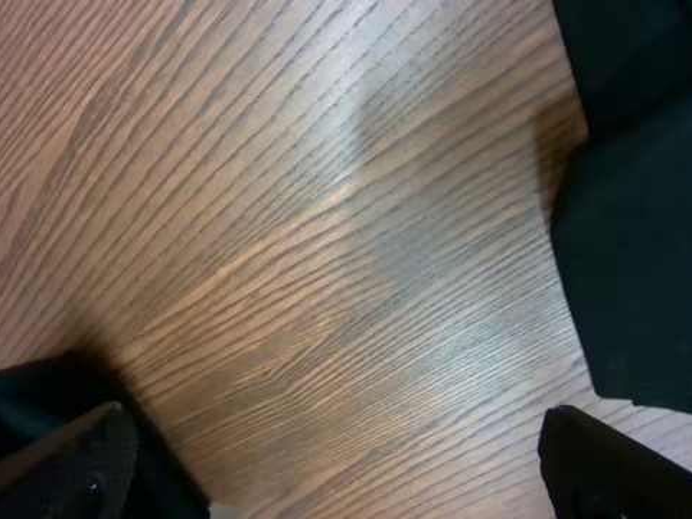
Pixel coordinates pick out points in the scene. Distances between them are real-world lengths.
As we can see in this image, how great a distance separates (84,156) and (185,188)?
2.54 inches

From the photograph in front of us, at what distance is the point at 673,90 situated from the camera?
0.669ft

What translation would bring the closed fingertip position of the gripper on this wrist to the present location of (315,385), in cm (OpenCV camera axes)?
(-1.9, 5.0, 21.7)

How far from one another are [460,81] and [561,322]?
143 millimetres

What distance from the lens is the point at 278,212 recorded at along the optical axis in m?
0.266

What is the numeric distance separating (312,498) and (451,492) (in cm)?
10.6

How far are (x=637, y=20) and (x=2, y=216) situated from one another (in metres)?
0.370

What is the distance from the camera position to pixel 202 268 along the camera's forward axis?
28.9cm

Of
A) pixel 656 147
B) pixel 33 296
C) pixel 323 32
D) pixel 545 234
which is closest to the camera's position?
pixel 656 147

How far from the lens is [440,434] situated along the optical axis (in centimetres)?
31.1

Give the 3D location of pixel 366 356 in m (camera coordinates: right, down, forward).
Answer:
(0.013, 0.061, 0.296)

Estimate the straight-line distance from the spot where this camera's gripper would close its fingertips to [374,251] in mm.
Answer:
176

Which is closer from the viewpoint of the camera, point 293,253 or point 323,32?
point 323,32

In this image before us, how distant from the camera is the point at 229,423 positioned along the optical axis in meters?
0.339

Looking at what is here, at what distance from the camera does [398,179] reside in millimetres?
247

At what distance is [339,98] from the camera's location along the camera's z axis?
23.5 centimetres

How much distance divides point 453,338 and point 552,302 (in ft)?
0.193

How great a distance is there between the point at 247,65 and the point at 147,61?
0.055 m

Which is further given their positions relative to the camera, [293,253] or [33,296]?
[33,296]

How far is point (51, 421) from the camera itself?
0.290 metres

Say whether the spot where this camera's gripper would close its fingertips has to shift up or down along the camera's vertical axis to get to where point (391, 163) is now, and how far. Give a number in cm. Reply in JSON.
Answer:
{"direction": "up", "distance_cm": 8.4}

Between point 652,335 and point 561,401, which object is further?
point 561,401

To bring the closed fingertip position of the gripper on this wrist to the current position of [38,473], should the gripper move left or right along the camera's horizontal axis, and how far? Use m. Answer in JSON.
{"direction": "left", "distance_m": 0.042}

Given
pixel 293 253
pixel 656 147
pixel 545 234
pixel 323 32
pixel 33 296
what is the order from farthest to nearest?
pixel 33 296 → pixel 293 253 → pixel 545 234 → pixel 323 32 → pixel 656 147

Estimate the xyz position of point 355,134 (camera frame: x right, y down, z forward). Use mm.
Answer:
(5, -64, 241)

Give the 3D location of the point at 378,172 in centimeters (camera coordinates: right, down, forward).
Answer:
(1.7, -4.6, 24.7)

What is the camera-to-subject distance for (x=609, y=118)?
21.6 cm
